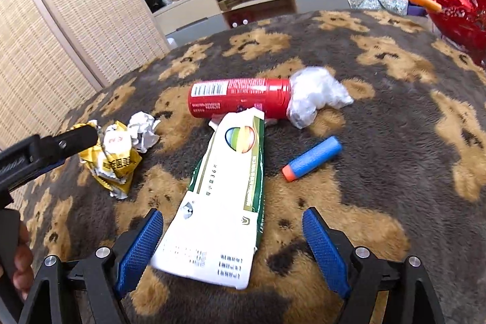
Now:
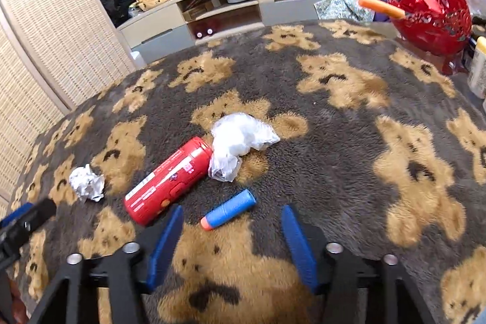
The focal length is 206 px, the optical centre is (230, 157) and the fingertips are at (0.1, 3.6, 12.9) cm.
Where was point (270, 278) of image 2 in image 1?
[363, 229]
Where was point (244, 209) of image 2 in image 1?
[331, 155]
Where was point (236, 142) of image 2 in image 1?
[316, 91]
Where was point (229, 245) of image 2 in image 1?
[315, 197]
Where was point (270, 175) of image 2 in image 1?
[348, 128]
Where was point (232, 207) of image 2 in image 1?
[319, 154]
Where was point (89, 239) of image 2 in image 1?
[131, 202]
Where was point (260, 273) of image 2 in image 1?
[352, 225]
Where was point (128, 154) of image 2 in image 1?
[183, 113]
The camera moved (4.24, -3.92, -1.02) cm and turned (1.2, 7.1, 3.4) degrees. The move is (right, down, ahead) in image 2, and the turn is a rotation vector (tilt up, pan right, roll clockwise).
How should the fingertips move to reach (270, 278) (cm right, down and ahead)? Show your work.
In image 1: (363, 229)
Lens distortion: too large to triangulate
Estimated depth ≈ 11.8 cm
Right of the camera ≈ 2.7 cm
Down from the camera ≈ 8.0 cm
From the fingertips = (right, down, depth) - fingertips = (2.7, 8.0, 11.8) - (0.1, 3.6, 12.9) = (2.6, 4.4, -1.1) cm
Between the fingers? no
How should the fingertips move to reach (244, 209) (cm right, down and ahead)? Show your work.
In image 1: (331, 155)
Lens distortion: too large to triangulate
Estimated depth ≈ 14.6 cm
Right of the camera = (x - centre x) · depth / focal length = (244 - 230) · 14.6 / 206 = 1.0 cm
Down from the camera = (y - centre y) · depth / focal length = (209 - 157) · 14.6 / 206 = 3.7 cm
From the fingertips = (right, down, depth) - fingertips = (1.0, 3.7, 14.6) - (0.1, 3.6, 12.9) = (0.9, 0.1, 1.7) cm
Between the fingers? no
